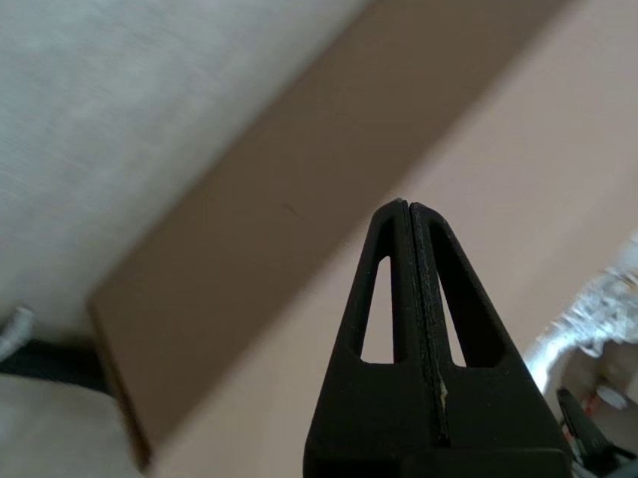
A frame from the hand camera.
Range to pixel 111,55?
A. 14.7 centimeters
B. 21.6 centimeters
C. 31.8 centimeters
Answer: B
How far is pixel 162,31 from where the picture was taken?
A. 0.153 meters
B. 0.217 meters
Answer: B
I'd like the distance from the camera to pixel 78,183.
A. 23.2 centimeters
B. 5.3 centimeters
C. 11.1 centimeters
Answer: A
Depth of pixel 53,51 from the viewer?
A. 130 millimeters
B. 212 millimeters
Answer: B
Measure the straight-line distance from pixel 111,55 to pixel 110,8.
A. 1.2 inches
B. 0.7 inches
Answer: B
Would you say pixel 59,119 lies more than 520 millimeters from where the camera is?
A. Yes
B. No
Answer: B
